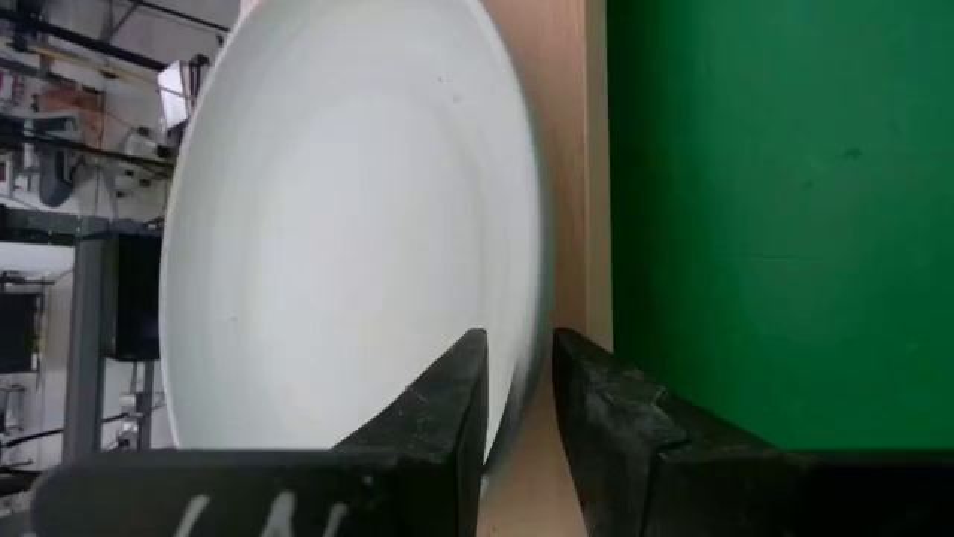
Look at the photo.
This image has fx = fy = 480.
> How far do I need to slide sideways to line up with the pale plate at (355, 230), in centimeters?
For the pale plate at (355, 230): 5.6 cm to the left.
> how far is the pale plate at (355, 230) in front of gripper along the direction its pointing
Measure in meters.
The pale plate at (355, 230): 0.074 m.
